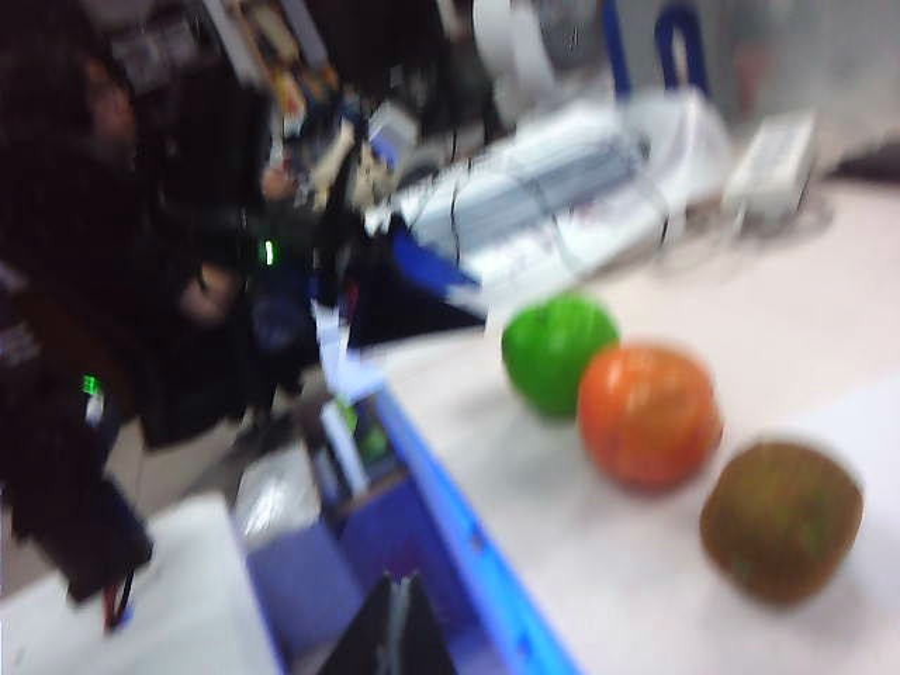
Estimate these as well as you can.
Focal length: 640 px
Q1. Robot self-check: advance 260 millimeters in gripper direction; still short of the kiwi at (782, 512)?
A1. no

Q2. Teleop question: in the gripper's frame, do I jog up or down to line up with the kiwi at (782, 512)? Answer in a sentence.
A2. Shift down.

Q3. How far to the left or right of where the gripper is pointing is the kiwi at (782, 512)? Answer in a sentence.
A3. I'd say 135 millimeters to the right.

